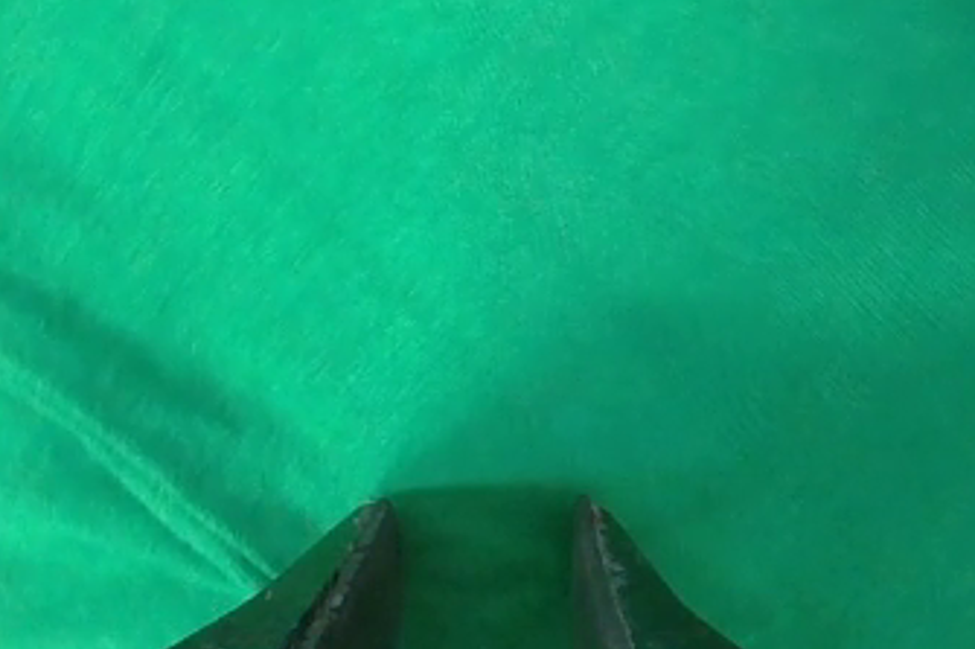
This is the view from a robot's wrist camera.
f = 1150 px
[request] How far should the hand move laterally to line up with the green cloth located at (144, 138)?
a. right by 0.04m
b. left by 0.04m
[reply] b
[request] How deep is the green cloth relative to the fingertips, in the gripper's pointing direction? Round it.
[reply] 0.03m
